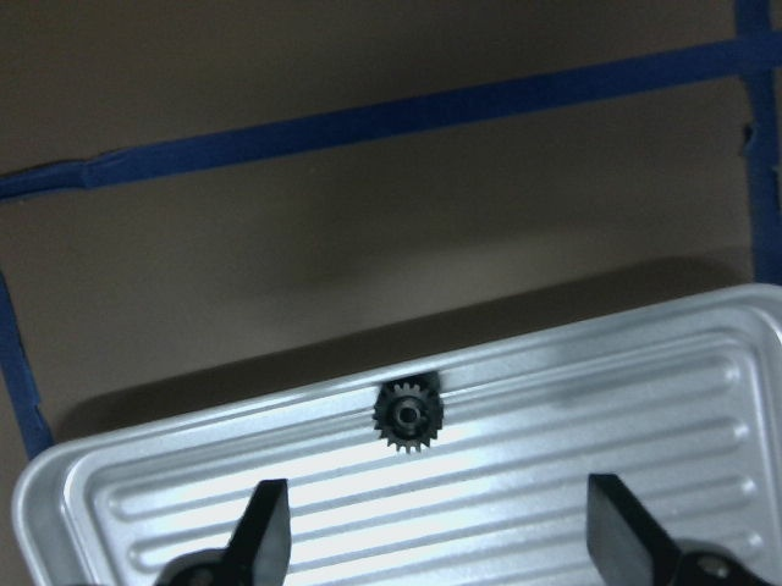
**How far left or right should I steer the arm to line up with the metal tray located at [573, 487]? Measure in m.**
Around 0.047 m to the right.

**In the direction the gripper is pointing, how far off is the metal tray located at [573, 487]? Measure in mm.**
I'd say 25 mm.

